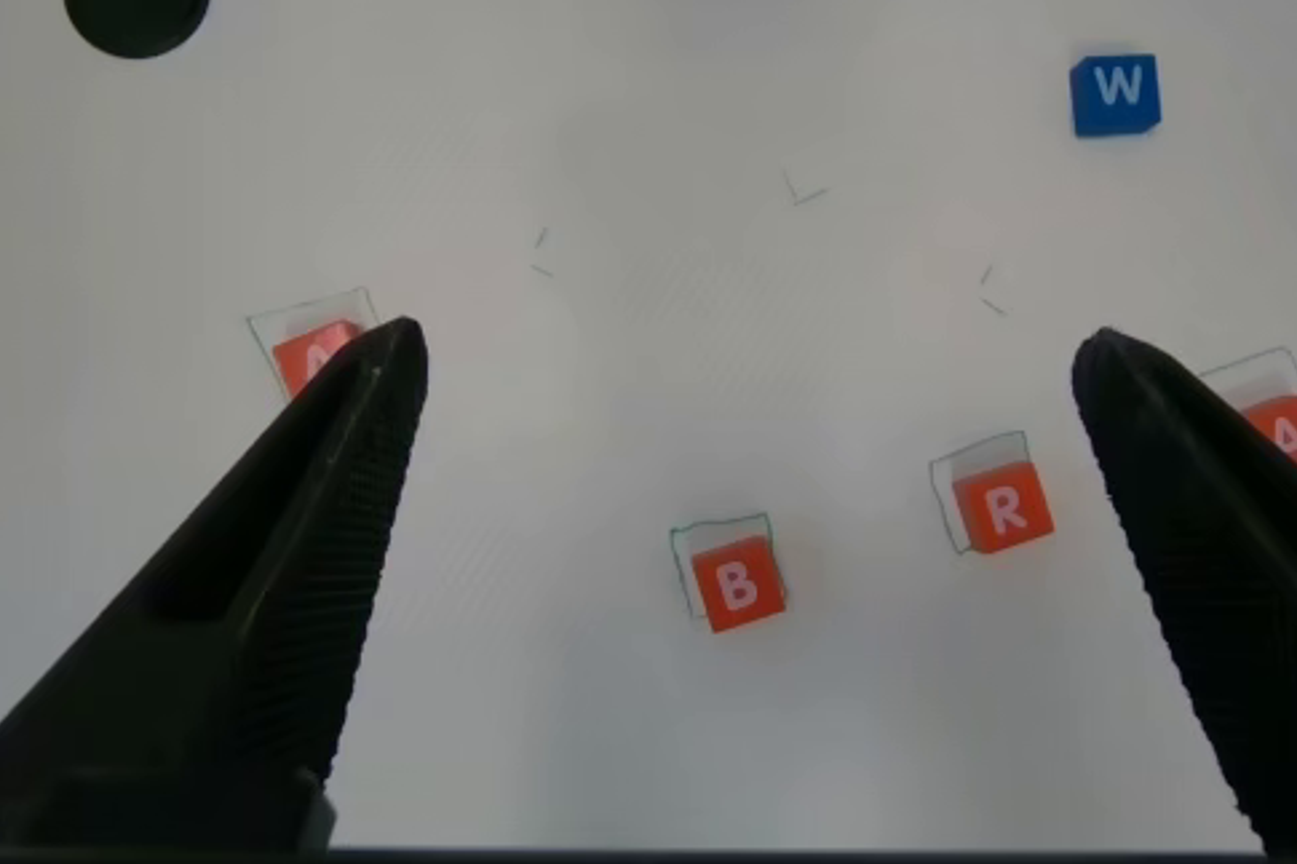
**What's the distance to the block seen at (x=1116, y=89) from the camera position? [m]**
Approximately 0.348 m.

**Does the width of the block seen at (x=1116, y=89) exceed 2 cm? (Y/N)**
Y

